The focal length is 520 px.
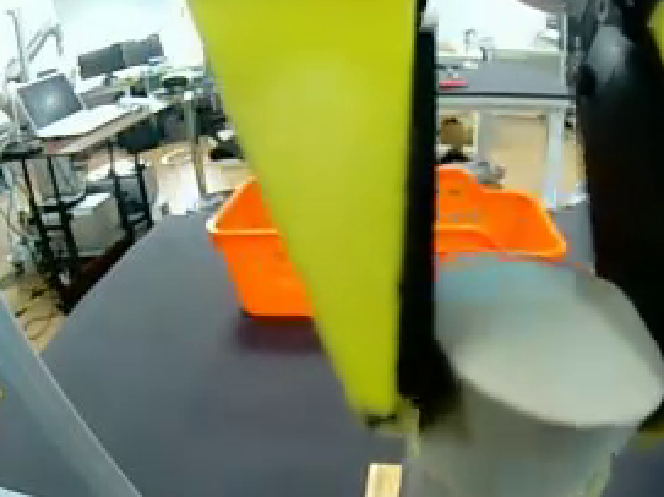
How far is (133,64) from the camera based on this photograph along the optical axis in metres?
5.119

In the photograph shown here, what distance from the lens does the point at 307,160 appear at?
0.075m

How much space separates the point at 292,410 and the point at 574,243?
38.0 cm

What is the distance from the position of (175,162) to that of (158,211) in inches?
45.83

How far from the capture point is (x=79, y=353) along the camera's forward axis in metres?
0.429

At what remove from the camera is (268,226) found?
0.555 metres

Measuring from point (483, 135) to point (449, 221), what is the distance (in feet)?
8.980

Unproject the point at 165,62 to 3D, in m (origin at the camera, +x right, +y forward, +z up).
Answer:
(-1.736, 5.019, 1.985)

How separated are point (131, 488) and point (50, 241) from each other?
7.579ft

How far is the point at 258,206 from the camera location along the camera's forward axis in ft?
1.755

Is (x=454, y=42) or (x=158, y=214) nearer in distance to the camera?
(x=158, y=214)

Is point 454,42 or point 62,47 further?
point 454,42

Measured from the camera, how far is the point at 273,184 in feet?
0.248

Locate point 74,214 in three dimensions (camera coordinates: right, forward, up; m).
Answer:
(-1.259, 2.339, 0.203)

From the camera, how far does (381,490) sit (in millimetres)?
177

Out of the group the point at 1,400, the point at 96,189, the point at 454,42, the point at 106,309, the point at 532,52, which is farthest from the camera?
the point at 532,52

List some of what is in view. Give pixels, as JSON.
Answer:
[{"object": "test tube", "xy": [501, 485]}]

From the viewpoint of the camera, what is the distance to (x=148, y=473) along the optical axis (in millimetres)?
298
